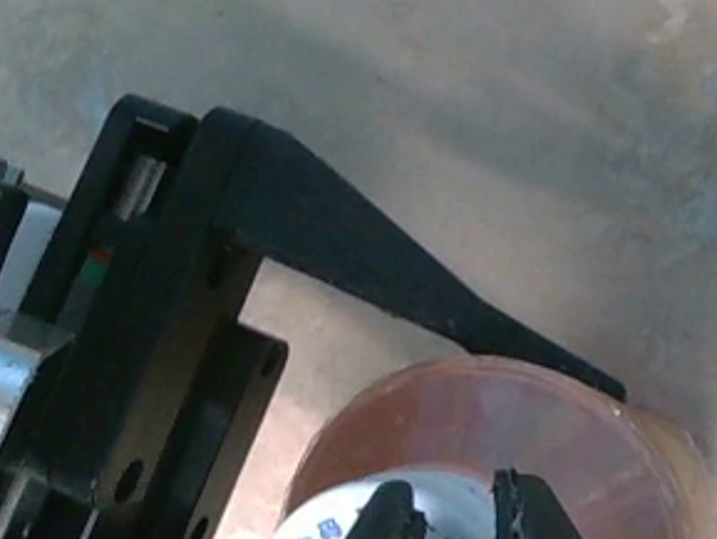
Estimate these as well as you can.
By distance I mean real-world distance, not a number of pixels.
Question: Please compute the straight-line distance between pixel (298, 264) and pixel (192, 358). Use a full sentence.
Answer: Pixel (298, 264) and pixel (192, 358) are 0.03 m apart.

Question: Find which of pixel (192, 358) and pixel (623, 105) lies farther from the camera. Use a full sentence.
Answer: Looking at pixel (192, 358) and pixel (623, 105), the one further back is pixel (623, 105).

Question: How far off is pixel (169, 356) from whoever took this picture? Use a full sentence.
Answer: The camera is separated from pixel (169, 356) by 0.17 m.

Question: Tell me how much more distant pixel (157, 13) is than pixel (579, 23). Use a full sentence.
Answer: The depth of pixel (157, 13) exceeds that of pixel (579, 23) by 0.06 m.

